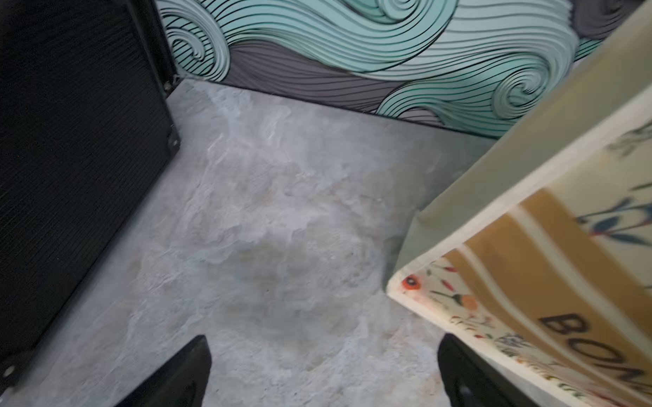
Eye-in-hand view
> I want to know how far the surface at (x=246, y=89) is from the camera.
roughly 20.3 in
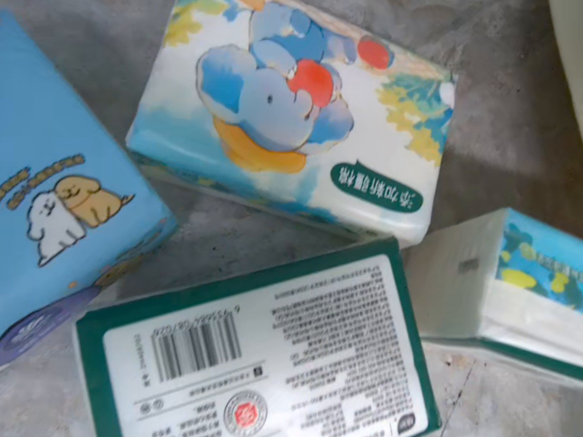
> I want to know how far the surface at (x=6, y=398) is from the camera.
roughly 8.3 in
